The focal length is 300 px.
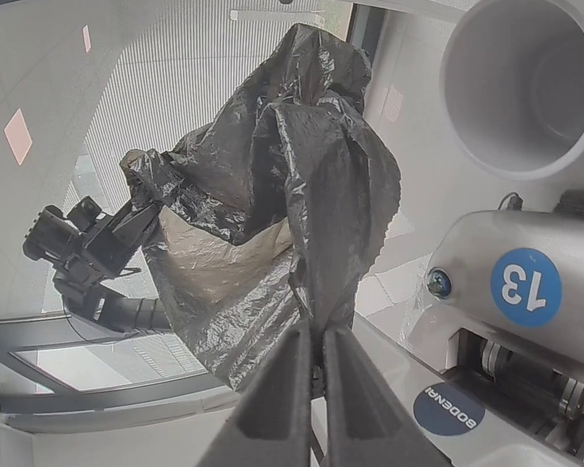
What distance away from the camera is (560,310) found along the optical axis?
257 mm

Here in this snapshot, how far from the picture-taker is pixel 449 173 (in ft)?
2.16

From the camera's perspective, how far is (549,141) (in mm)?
386

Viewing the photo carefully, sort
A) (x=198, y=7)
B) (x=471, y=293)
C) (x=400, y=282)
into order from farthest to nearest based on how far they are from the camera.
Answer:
(x=400, y=282), (x=198, y=7), (x=471, y=293)

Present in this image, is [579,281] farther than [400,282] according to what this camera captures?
No

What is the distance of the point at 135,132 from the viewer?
84.3 centimetres

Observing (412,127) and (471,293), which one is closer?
(471,293)

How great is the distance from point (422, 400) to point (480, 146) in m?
0.33

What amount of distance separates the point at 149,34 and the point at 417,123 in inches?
30.47

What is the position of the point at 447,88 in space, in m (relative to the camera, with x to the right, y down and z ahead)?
(0.214, -0.192, 0.341)

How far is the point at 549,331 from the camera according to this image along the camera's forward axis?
271 millimetres

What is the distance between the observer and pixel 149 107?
79.6 centimetres

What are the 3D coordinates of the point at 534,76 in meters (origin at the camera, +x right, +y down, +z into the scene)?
(0.428, -0.256, 0.373)

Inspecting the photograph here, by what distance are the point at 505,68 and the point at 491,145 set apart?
0.466 feet

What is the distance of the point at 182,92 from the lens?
78.7 cm

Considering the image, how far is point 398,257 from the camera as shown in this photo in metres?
0.94

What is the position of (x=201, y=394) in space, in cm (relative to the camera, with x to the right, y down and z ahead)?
(-88.7, 159.9, 278.9)

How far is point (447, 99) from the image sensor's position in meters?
0.35

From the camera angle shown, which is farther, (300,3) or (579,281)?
(300,3)

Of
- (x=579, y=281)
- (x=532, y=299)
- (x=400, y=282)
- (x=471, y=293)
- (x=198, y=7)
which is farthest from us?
(x=400, y=282)

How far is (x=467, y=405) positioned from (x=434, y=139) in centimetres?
60.4

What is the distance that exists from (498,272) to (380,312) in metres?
0.83

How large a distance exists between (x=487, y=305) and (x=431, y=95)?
529 millimetres
